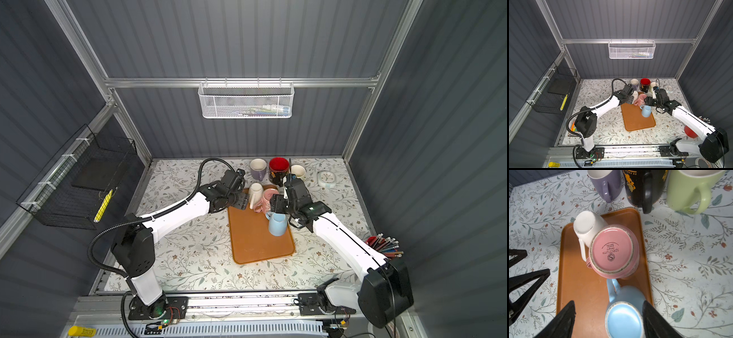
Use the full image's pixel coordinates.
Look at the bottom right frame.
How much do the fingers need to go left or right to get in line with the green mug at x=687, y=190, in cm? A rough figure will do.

15 centimetres to the right.

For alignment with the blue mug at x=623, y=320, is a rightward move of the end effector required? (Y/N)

Y.

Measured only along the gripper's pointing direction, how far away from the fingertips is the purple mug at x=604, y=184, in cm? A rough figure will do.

23 centimetres.

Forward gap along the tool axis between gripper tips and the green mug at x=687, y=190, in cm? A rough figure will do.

14 centimetres.

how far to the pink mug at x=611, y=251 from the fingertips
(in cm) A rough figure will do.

8 centimetres.

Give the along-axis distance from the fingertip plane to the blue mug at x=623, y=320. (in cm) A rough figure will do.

2 centimetres.

